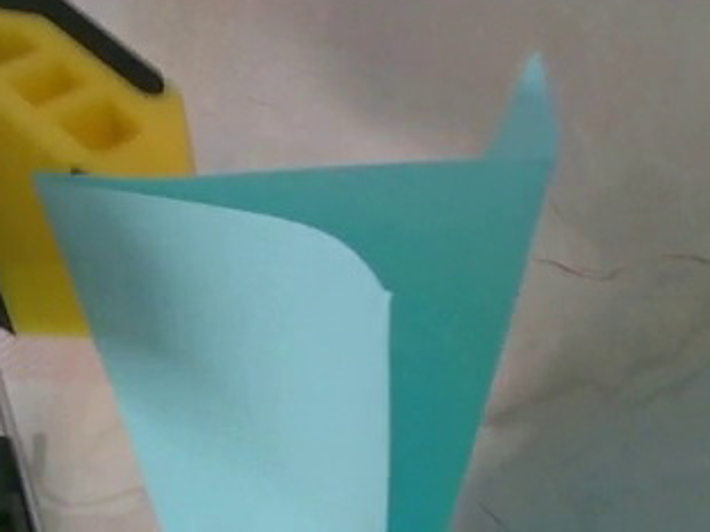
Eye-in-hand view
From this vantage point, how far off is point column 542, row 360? The depth is 6.3 inches.
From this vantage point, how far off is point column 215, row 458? The depth is 4.7 inches.
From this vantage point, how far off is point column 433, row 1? The depth is 8.1 inches.
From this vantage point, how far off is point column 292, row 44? The depth is 10.5 inches.
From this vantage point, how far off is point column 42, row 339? The depth is 20.2 inches.
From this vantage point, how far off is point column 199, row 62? The depth is 13.2 inches.
